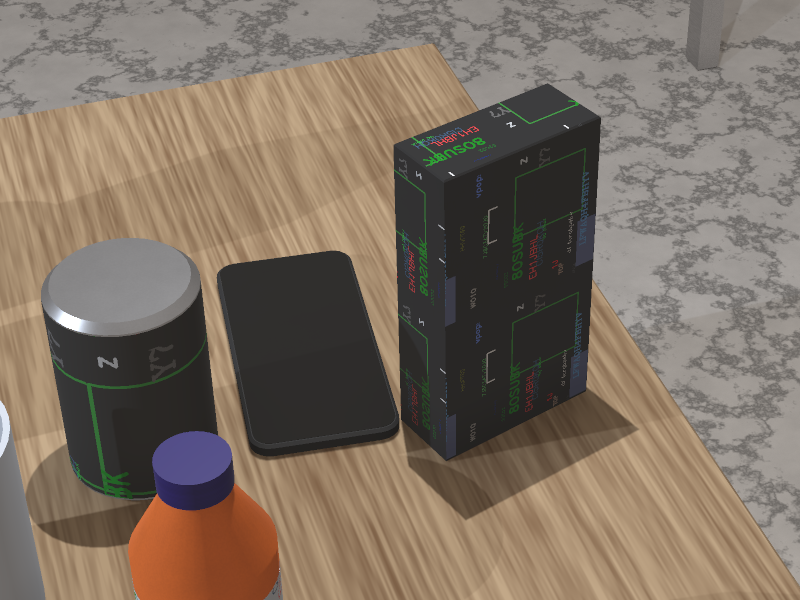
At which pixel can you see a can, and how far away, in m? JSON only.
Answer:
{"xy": [127, 359], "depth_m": 0.806}

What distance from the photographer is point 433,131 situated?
812 mm

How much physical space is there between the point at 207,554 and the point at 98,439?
0.184m

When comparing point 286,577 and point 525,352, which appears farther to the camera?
point 525,352

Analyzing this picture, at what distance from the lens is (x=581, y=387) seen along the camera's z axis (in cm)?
91.7

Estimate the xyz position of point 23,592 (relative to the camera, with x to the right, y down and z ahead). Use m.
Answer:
(-0.165, 0.128, 0.778)

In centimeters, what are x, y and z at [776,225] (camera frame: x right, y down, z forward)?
(47.6, -9.4, 224.1)

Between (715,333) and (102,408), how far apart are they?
134.5 centimetres

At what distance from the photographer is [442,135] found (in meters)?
0.809

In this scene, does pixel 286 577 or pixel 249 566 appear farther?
pixel 286 577

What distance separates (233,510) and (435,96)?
0.537m

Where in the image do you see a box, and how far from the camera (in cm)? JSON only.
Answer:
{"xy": [495, 266], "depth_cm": 82.8}

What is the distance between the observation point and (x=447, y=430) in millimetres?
869

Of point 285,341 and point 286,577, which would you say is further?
point 285,341

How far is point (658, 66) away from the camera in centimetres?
256.3

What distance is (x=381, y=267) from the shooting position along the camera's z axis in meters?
1.012

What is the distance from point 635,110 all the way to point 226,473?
1876 millimetres

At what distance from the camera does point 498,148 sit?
80.0 centimetres

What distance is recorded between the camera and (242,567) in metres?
0.676
